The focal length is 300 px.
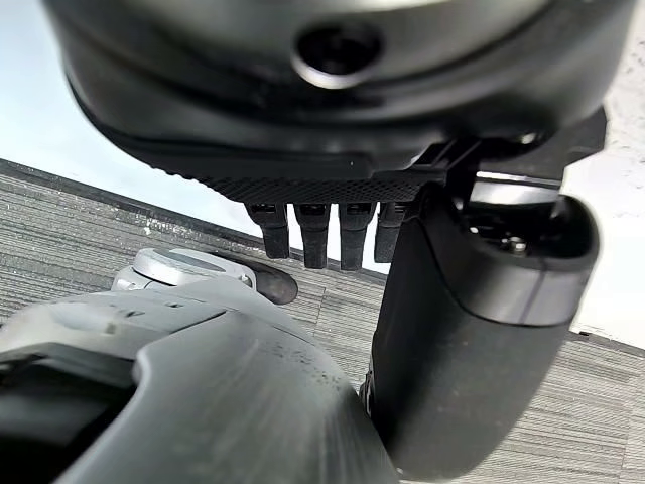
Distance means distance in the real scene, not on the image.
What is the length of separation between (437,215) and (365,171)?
0.058ft

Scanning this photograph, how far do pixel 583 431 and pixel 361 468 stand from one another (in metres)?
0.939

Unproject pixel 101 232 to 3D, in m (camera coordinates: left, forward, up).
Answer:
(0.370, 0.481, 0.032)

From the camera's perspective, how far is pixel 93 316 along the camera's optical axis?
8.4 centimetres

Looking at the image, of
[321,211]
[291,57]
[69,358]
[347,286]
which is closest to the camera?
[291,57]

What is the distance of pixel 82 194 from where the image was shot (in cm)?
47.2

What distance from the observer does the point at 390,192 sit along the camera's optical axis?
0.274 ft

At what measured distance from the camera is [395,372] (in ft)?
0.227

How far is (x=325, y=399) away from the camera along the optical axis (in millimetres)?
80

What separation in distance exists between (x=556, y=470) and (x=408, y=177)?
942 mm

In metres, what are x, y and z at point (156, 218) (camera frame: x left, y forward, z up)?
(0.291, 0.494, 0.055)

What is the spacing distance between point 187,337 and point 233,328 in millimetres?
21

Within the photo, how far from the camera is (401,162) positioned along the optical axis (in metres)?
0.061

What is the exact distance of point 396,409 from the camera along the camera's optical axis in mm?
71

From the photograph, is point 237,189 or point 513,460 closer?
point 237,189

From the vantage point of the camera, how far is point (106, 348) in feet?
0.234

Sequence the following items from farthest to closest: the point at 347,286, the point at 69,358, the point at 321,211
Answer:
the point at 347,286, the point at 321,211, the point at 69,358

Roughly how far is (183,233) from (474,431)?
0.527 metres

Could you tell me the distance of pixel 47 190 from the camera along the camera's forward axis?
463mm

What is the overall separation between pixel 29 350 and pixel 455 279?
0.291ft

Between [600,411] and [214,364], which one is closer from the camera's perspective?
[214,364]

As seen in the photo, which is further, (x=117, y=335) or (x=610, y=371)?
(x=610, y=371)

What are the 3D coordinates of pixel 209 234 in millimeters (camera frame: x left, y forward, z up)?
(216, 514, 31)
